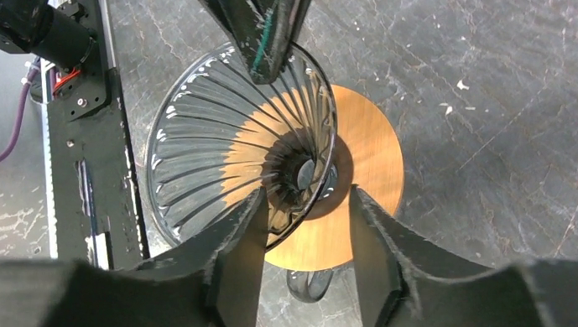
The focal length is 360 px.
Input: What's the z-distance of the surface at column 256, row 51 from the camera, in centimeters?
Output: Approximately 16.6 cm
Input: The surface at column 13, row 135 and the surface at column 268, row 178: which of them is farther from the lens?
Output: The surface at column 13, row 135
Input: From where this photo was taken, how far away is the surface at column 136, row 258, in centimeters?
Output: Approximately 39.8 cm
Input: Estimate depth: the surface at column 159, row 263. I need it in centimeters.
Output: Approximately 7.7 cm
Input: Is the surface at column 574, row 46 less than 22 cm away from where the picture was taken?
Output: No
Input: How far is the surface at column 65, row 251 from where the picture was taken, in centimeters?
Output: Approximately 43.3 cm
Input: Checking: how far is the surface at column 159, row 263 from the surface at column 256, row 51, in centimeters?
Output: Approximately 11.6 cm
